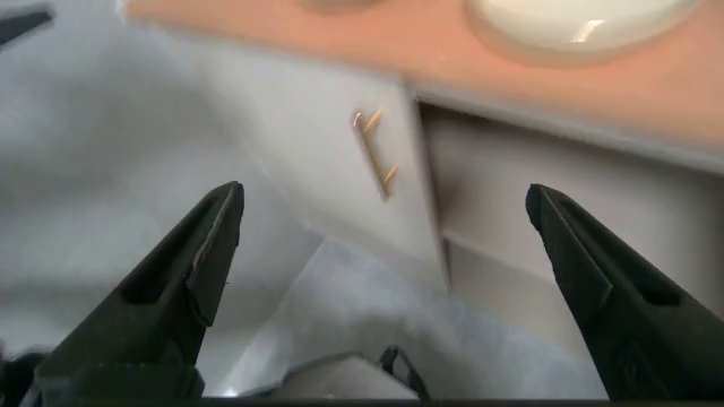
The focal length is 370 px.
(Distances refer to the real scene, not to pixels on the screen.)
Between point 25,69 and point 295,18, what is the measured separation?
370 millimetres

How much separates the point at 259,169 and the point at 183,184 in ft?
0.541

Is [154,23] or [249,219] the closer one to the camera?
[154,23]

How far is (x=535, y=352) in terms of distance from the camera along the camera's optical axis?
835mm

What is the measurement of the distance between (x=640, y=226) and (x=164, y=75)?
745 mm

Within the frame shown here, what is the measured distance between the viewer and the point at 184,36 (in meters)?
0.481

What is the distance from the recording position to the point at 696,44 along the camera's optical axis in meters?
0.209

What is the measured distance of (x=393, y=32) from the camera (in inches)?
12.14

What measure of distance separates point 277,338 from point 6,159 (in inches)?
29.01

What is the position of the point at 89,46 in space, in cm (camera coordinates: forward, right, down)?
(49.6, -36.9, -21.3)

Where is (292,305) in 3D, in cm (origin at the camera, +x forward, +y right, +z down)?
(105.2, -19.5, 29.5)

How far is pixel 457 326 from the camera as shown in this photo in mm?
907

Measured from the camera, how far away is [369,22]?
0.324 m

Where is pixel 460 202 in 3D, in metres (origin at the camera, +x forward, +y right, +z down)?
(0.619, 0.169, 0.000)

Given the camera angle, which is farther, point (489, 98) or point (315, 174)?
point (315, 174)

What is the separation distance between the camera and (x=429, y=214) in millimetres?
545

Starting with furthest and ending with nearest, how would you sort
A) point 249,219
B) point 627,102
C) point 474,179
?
point 249,219 → point 474,179 → point 627,102

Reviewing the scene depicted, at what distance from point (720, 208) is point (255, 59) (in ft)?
2.110

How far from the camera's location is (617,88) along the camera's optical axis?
0.215 meters

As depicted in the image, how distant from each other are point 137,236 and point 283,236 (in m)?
0.359

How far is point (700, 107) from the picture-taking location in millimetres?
194

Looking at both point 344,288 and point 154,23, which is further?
point 344,288

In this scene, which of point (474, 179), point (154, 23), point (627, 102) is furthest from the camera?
point (474, 179)
